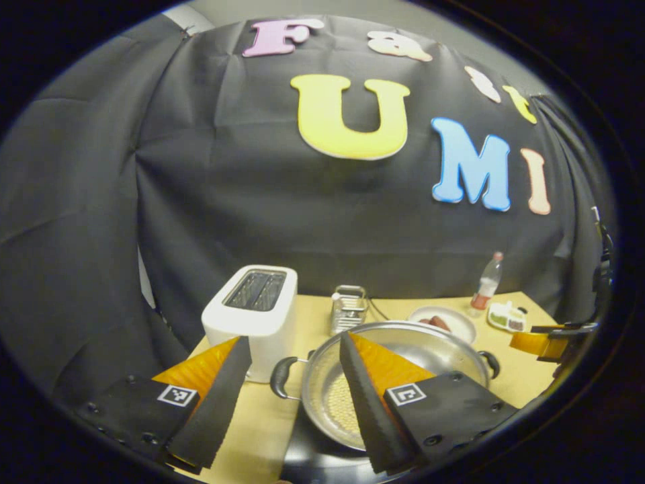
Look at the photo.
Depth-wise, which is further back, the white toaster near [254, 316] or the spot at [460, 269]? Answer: spot at [460, 269]
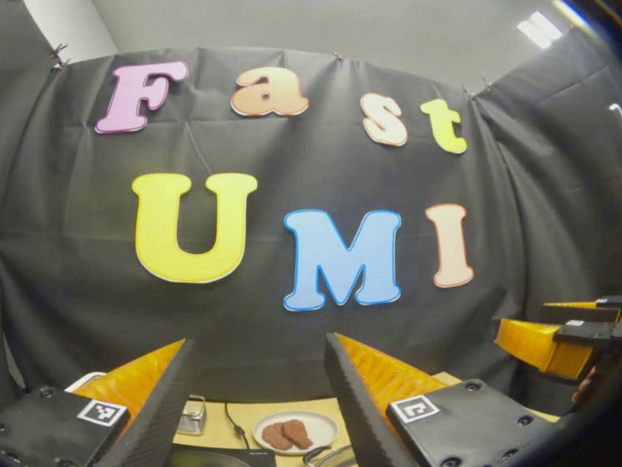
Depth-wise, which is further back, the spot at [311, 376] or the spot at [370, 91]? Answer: spot at [370, 91]
